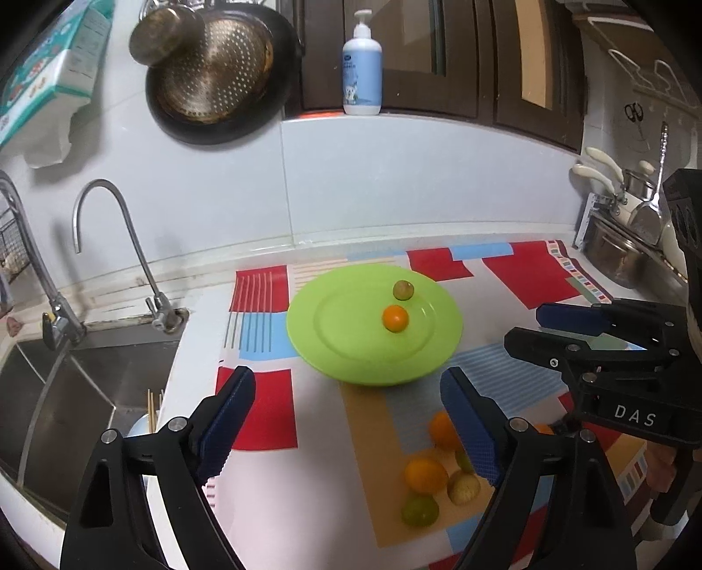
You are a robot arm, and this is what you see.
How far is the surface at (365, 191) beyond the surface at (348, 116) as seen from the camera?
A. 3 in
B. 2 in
A
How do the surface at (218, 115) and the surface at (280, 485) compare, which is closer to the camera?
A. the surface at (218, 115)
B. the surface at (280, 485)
B
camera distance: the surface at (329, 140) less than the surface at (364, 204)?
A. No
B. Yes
B
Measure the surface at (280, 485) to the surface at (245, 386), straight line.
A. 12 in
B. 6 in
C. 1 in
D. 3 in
B
